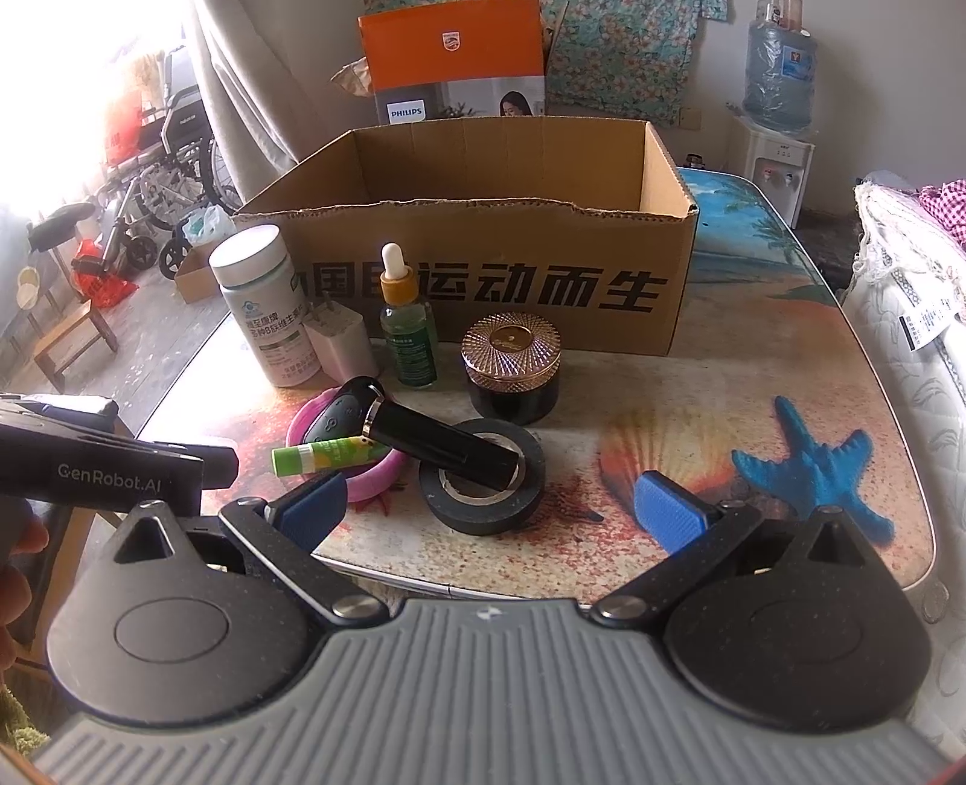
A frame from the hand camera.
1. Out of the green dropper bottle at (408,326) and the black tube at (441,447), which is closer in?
black tube
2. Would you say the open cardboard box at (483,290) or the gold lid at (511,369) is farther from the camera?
open cardboard box
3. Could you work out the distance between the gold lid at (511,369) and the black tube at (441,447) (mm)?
58
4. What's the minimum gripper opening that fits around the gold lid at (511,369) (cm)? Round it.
6
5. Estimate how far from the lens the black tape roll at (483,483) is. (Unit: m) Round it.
0.23
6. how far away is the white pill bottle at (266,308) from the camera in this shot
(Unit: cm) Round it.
27
